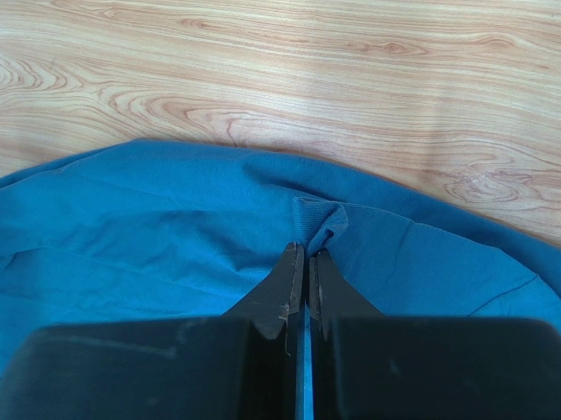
- Okay, pixel <434, 172> versus pixel <82, 53>: which one's closer to the camera?
[1] pixel <82, 53> [2] pixel <434, 172>
- 2
- Which is more close to camera, pixel <204, 45> or pixel <558, 91>?
[1] pixel <204, 45> [2] pixel <558, 91>
- 2
- Which of pixel <498, 48> and pixel <227, 245> is at the greater distance from the camera?
[1] pixel <227, 245> [2] pixel <498, 48>
- 1
- From pixel <483, 149>, how far is pixel <82, 53>?
[1] 13.1 inches [2] 34.3 inches [3] 21.2 inches
- 1
